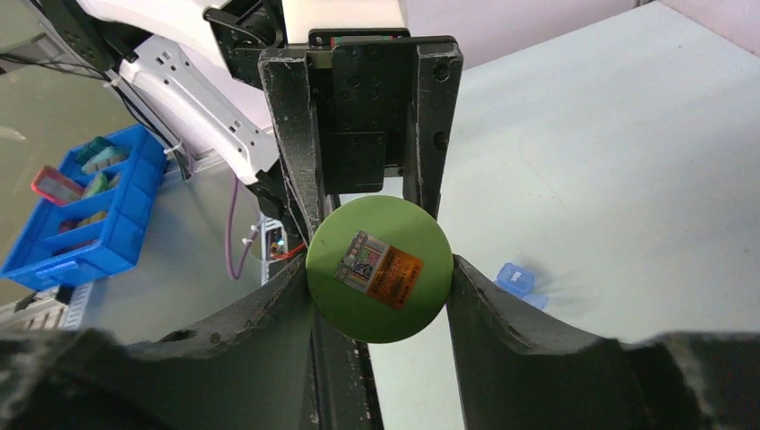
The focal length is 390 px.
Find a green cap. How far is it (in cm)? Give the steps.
Pixel: (358, 309)
Edges: (317, 231), (442, 307)
Span in pixels = √((442 − 317)² + (307 − 231)²) = 146 px
True span ≈ 4.8 cm
Depth = focal length × true span / span in pixels = 390 × 4.8 / 146 = 12.8 cm
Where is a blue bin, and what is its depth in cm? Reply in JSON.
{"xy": [90, 216], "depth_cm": 76.1}
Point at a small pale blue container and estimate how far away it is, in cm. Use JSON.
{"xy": [514, 279], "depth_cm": 46.6}
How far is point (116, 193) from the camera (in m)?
0.693
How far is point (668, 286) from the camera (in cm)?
43.6
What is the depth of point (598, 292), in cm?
45.2
